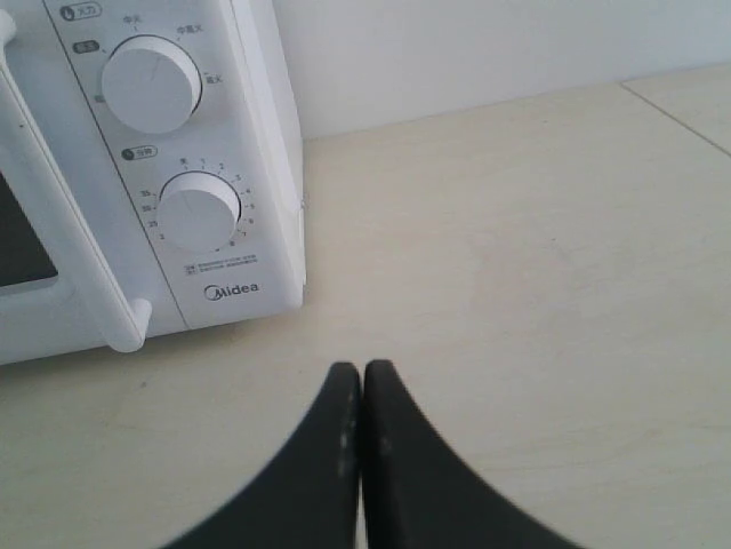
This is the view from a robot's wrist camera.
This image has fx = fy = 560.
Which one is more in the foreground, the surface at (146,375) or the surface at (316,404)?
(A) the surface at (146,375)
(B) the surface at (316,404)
B

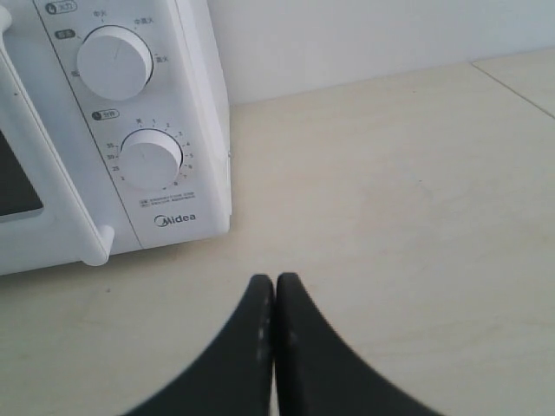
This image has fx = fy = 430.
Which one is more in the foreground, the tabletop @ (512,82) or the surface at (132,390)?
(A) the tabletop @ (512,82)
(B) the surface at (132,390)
B

